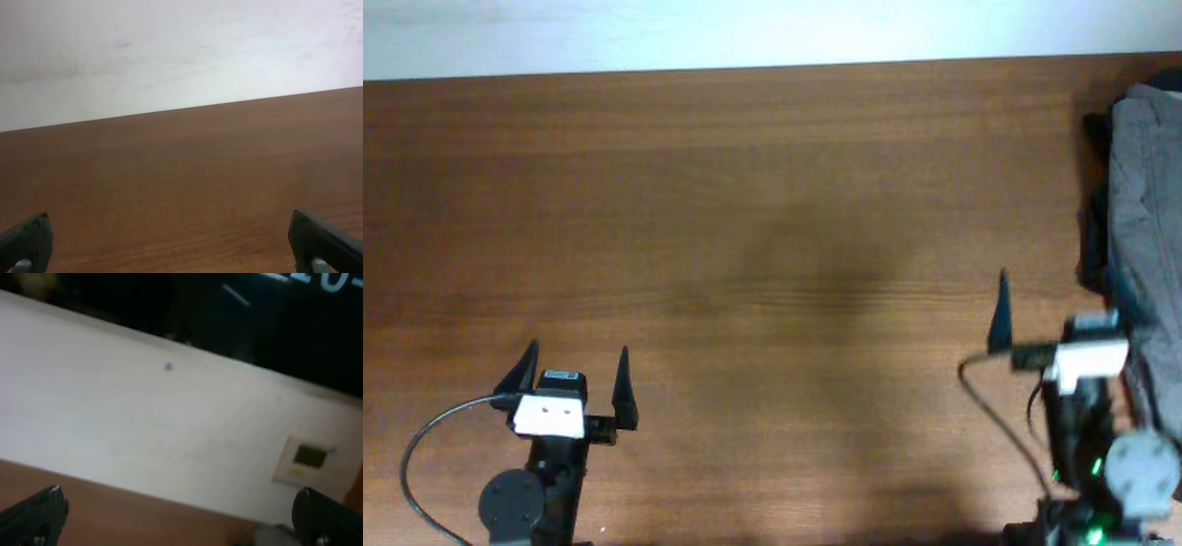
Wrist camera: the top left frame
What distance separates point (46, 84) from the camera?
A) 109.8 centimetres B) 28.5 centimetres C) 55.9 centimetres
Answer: C) 55.9 centimetres
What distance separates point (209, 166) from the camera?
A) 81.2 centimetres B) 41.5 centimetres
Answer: B) 41.5 centimetres
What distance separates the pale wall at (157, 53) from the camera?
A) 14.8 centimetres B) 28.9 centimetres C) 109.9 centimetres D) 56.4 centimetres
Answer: D) 56.4 centimetres
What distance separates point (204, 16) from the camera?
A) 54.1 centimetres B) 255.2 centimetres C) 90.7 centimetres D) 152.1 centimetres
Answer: A) 54.1 centimetres
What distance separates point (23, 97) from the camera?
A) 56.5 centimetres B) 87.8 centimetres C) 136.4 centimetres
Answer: A) 56.5 centimetres
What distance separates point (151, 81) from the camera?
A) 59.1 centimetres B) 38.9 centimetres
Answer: A) 59.1 centimetres
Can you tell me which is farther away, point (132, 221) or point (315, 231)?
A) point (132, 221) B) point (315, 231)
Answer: A) point (132, 221)
